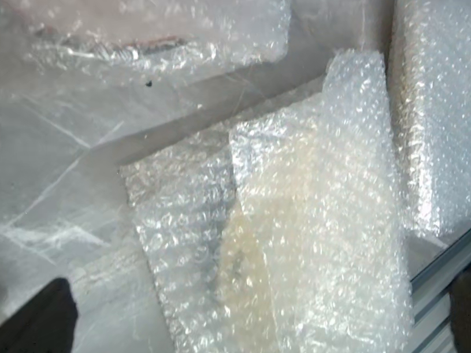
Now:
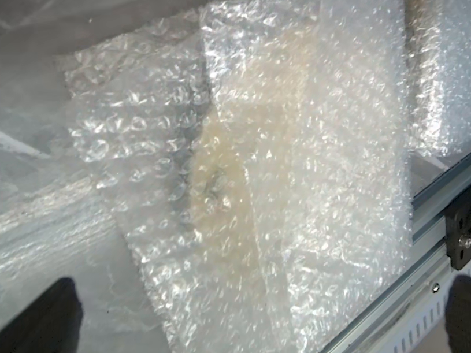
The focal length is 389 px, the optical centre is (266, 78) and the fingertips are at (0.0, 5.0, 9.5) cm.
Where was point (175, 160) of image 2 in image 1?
[209, 248]
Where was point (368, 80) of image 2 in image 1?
[362, 174]
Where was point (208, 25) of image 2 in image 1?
[234, 140]
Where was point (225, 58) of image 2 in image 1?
[247, 164]
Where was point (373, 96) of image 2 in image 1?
[368, 187]
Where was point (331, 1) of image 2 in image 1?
[327, 119]
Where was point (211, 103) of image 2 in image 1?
[236, 199]
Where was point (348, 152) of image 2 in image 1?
[348, 236]
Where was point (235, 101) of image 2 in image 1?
[255, 197]
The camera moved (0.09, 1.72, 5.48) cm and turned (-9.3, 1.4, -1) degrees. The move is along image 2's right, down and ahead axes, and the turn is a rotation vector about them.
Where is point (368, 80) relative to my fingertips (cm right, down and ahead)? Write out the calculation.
In image 1: (362, 174)
Lens distortion: small, but non-square pixels can throw off triangulation
Depth ≈ 21.5 cm
Right of the camera = (x - centre x) × depth / focal length = (368 - 266) × 21.5 / 389 = 5.6 cm
Down from the camera = (y - centre y) × depth / focal length = (80 - 78) × 21.5 / 389 = 0.1 cm
Offset = (right, down, depth) - fingertips = (5.6, 0.1, 21.5) - (0.0, 5.0, 9.5) = (5.6, -4.9, 12.0) cm
If I closed now, would that point be between the fingertips? no
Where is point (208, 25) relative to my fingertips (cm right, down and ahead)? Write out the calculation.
In image 1: (234, 140)
Lens distortion: small, but non-square pixels can throw off triangulation
Depth ≈ 16.8 cm
Right of the camera = (x - centre x) × depth / focal length = (208 - 266) × 16.8 / 389 = -2.5 cm
Down from the camera = (y - centre y) × depth / focal length = (25 - 78) × 16.8 / 389 = -2.3 cm
Offset = (right, down, depth) - fingertips = (-2.5, -2.3, 16.8) - (0.0, 5.0, 9.5) = (-2.5, -7.3, 7.3) cm
If I closed now, would that point be between the fingertips? no
